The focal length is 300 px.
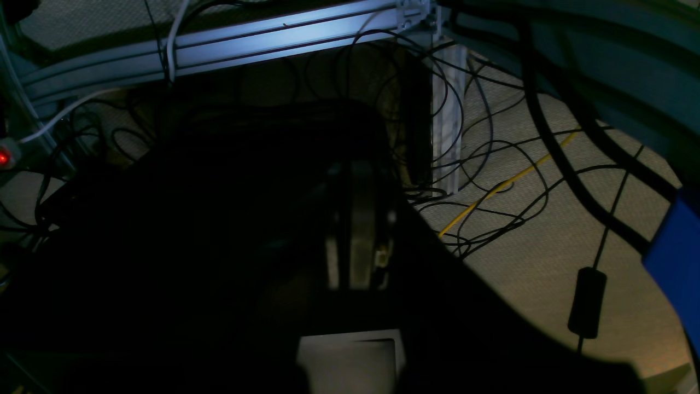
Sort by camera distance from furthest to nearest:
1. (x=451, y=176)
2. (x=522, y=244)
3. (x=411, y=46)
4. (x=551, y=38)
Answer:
1. (x=522, y=244)
2. (x=451, y=176)
3. (x=411, y=46)
4. (x=551, y=38)

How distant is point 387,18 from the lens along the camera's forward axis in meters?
0.47

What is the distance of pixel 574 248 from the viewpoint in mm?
864

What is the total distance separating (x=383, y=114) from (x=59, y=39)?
0.62 meters

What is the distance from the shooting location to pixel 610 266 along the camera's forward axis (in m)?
0.89

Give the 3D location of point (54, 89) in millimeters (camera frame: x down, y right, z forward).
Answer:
(-205, -558, 538)

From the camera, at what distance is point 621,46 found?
15.4cm

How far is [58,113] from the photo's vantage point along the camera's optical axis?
1.842ft

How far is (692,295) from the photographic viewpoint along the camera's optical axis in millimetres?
112

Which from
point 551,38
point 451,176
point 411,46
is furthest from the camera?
point 451,176

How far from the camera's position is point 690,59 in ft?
0.42

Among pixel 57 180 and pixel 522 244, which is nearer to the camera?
pixel 57 180

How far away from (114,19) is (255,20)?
0.26 metres

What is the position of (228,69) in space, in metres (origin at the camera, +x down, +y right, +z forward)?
(-0.256, -0.249, 0.581)

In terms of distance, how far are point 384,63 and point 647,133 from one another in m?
0.49

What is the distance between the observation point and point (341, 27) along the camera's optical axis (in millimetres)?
485

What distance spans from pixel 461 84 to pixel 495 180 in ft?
0.96

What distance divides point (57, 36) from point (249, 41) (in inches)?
14.45

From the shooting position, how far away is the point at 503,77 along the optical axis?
58.5cm

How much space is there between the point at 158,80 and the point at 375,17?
1.318 feet

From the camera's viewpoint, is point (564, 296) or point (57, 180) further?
point (564, 296)

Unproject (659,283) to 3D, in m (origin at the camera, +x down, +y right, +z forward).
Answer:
(0.036, 0.131, 0.126)

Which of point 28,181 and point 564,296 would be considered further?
point 564,296
